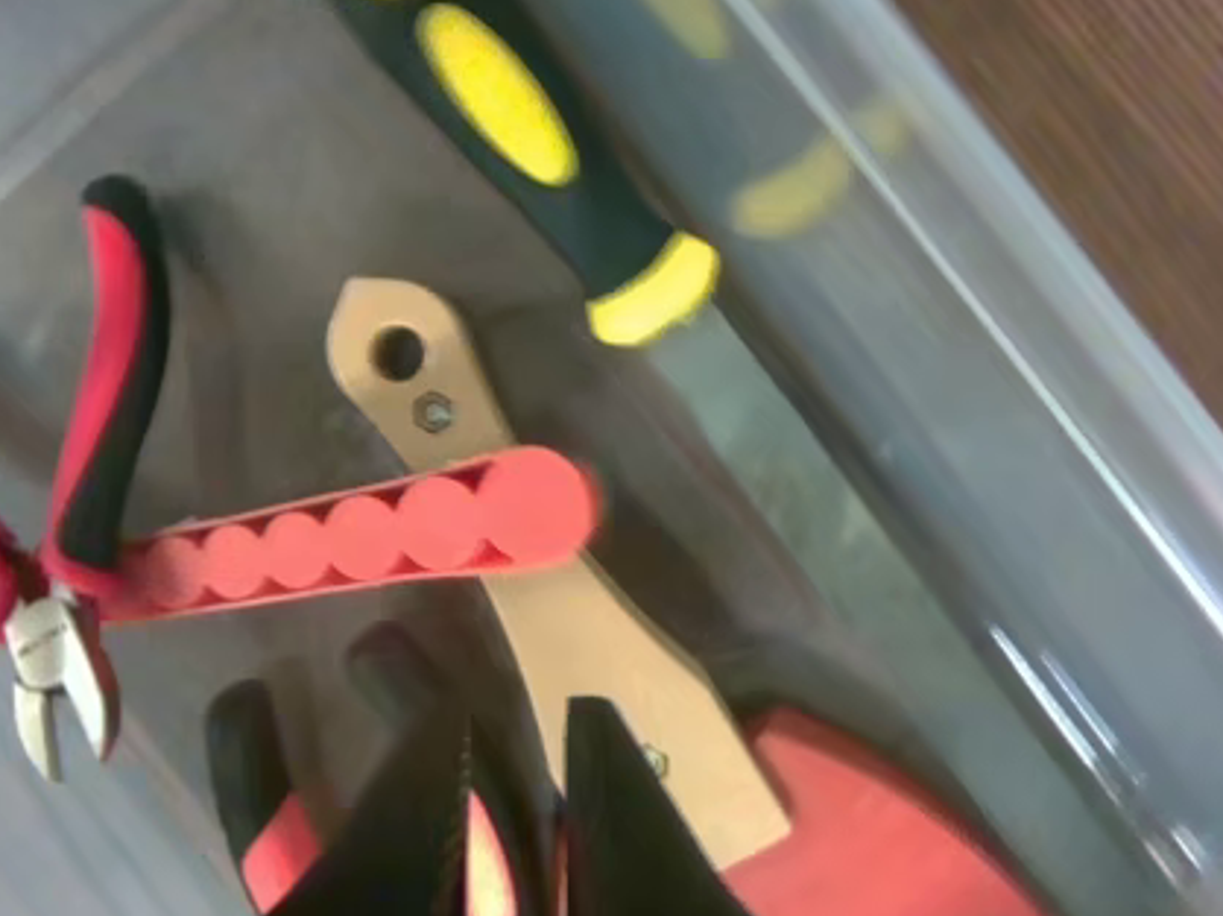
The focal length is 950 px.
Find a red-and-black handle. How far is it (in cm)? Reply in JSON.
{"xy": [127, 352], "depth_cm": 17.3}
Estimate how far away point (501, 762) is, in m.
0.197
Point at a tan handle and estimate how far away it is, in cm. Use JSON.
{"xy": [589, 648], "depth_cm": 17.6}
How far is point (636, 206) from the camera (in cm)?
17.0
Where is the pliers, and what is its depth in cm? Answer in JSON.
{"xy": [36, 586], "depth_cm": 17.3}
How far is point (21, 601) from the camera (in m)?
0.172
